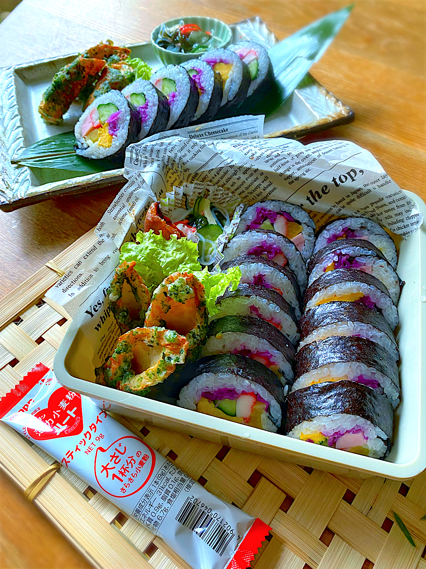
Q: I'd like the distance from the camera to the green bamboo leaf @ <70, 164>.
A: 0.454 metres.
Q: How much jaw opening does the fried chikuwa piece @ <142, 360> require?
A: 0.029 metres.
Q: Guess the length of the nori seaweed wrap @ <235, 391>.
A: 0.053 metres.
